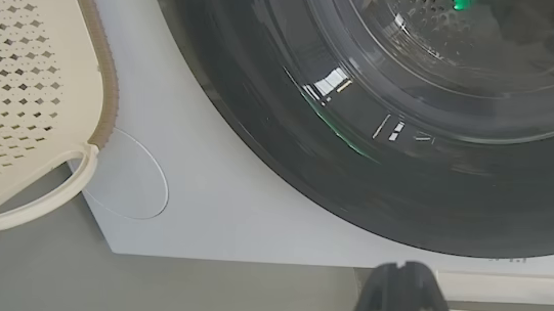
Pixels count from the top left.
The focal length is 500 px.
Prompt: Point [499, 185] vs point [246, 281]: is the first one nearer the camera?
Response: Yep.

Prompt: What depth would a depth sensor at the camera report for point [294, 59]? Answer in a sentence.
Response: In this image, the depth of point [294, 59] is roughly 38 cm.

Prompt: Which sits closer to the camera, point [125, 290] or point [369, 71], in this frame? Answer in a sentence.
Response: Of point [125, 290] and point [369, 71], nearest the camera position is point [369, 71].

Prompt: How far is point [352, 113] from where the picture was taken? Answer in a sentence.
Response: The estimated depth of point [352, 113] from the camera is 39 cm.

